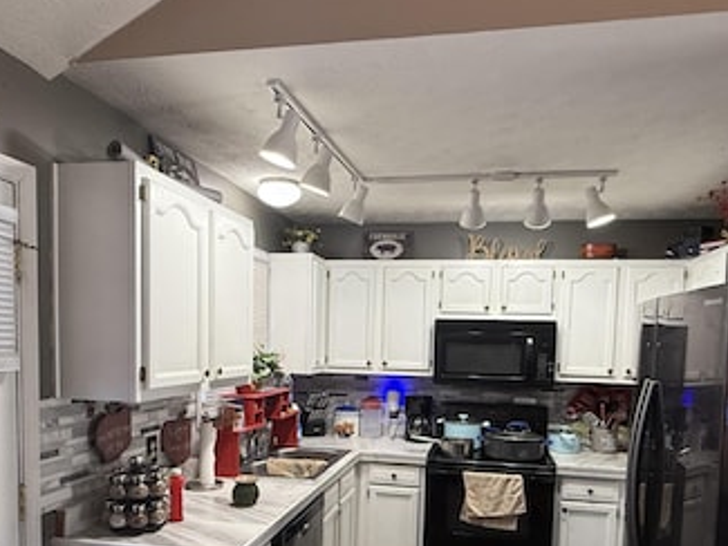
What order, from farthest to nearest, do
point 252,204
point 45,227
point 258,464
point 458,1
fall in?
point 252,204 > point 258,464 > point 45,227 > point 458,1

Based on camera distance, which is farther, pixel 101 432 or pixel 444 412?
pixel 444 412

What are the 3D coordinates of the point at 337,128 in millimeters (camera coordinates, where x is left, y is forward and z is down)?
(98, 2309, -523)

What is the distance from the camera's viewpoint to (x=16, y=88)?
70.4 inches

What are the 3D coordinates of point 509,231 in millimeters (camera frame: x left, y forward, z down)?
(-1008, 3915, -236)

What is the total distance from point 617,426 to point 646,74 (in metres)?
2.44

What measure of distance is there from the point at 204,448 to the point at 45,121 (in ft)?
4.60

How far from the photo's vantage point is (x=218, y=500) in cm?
223

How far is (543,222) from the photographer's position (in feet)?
9.03

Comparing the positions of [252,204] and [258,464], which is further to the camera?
[252,204]

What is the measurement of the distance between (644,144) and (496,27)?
1164 millimetres

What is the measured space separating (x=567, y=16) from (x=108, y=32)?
4.17 feet

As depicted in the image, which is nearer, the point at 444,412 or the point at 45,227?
the point at 45,227

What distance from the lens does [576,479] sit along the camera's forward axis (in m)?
2.99

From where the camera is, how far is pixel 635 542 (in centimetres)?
185

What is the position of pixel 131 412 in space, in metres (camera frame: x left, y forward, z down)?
(0.92, 2.16, 0.57)

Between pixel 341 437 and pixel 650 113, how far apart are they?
8.55ft

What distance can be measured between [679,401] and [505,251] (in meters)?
2.22

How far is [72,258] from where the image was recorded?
1.87m

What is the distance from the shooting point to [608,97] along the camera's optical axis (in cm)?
195

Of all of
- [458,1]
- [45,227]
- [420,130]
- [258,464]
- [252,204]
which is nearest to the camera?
[458,1]

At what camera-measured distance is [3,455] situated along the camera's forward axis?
1594mm

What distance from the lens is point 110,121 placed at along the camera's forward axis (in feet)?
7.18
